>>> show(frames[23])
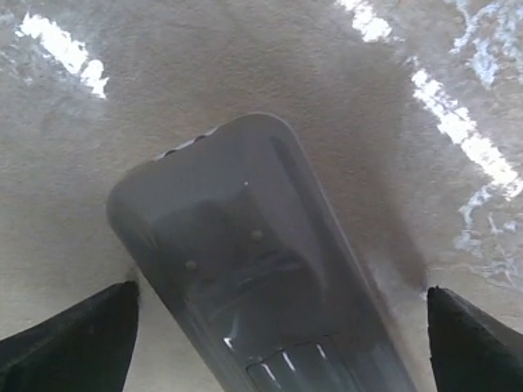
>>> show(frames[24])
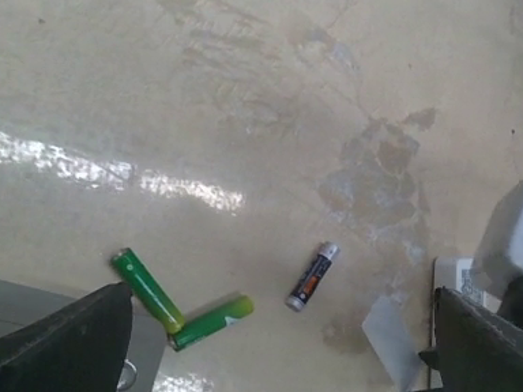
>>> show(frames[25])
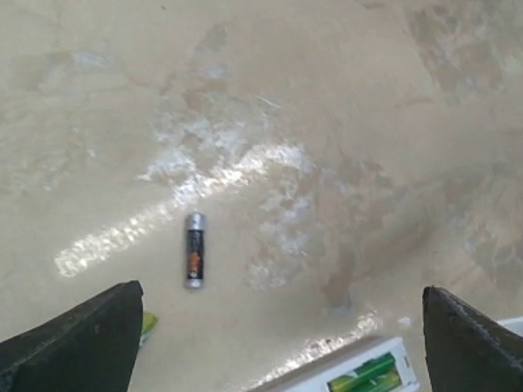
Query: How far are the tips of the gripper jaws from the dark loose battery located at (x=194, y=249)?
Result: That's about 16.0 cm.
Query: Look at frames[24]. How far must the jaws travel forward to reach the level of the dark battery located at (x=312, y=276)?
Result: The dark battery located at (x=312, y=276) is 8.4 cm ahead.
